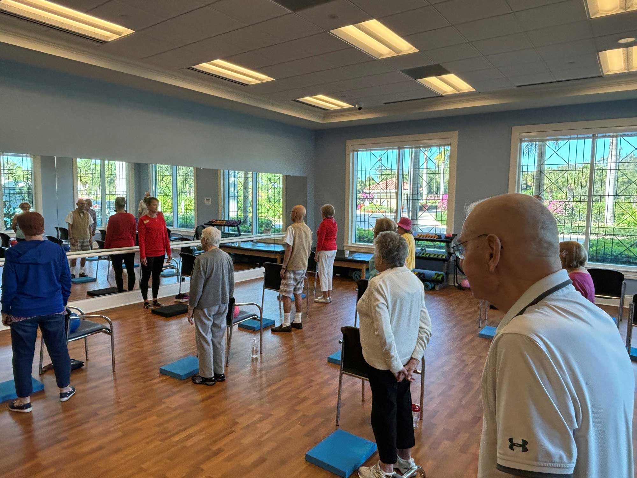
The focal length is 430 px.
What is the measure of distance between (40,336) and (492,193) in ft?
24.3

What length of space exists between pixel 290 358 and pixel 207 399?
1127 millimetres

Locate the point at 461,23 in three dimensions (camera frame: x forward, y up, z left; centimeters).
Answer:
(409, 205, -136)

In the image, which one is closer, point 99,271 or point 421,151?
point 99,271

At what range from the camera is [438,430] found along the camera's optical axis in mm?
3066

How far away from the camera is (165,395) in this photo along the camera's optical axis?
3.53 m

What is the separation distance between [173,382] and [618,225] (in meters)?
7.09

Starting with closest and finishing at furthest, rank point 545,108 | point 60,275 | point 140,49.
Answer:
point 60,275 < point 140,49 < point 545,108

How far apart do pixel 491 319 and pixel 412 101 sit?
4.00 m

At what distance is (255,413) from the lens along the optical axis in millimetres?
3270

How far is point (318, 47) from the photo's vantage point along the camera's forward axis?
479 cm

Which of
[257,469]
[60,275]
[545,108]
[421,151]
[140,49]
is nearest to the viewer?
[257,469]

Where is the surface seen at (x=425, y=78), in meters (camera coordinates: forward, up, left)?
(6.10, 2.28, -1.52)

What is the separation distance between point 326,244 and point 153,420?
357cm

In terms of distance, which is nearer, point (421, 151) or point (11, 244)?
point (11, 244)

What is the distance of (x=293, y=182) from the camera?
9.53m

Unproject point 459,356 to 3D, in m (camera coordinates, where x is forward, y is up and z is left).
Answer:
(4.55, -1.24, -1.49)

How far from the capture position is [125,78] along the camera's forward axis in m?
5.78

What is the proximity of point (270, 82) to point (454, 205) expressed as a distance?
422cm

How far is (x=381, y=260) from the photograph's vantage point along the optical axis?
2477mm

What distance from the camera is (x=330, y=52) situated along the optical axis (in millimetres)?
4934

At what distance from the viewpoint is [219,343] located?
3.78m

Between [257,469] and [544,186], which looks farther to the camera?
[544,186]
